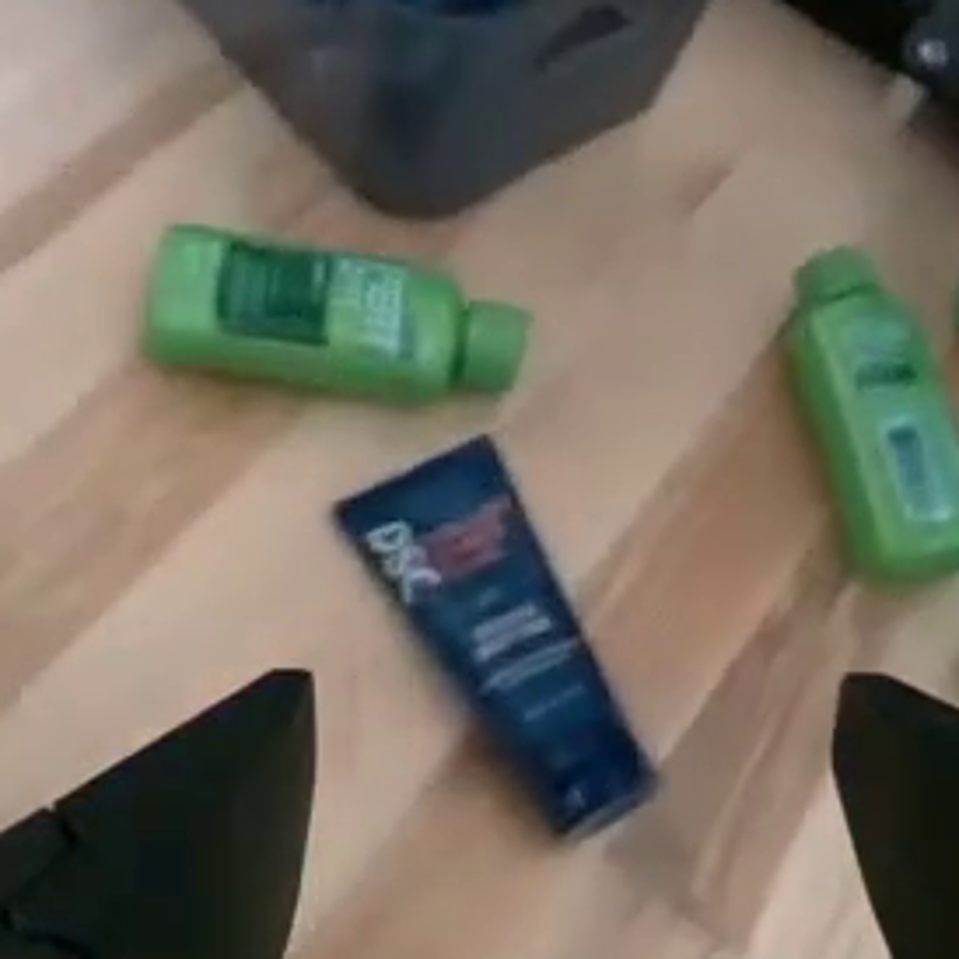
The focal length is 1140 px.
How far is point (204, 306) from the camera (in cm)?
29.4
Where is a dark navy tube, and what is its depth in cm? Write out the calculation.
Position in the image: (435, 523)
Opposite edges: (410, 471), (590, 831)
Apparent span = sqrt((590 - 410)^2 + (831 - 471)^2) = 402 px
Actual span: about 10.5 cm
Distance from the camera = focal length * actual span / apparent span = 1140 * 10.5 / 402 = 29.8 cm
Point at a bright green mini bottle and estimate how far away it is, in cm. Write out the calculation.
Position in the image: (341, 323)
Opposite edges: (148, 289), (524, 353)
Apparent span = sqrt((524 - 148)^2 + (353 - 289)^2) = 381 px
Actual span: about 10.0 cm
Distance from the camera = focal length * actual span / apparent span = 1140 * 10.0 / 381 = 29.9 cm
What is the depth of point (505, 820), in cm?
27.5
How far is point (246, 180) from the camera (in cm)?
34.4
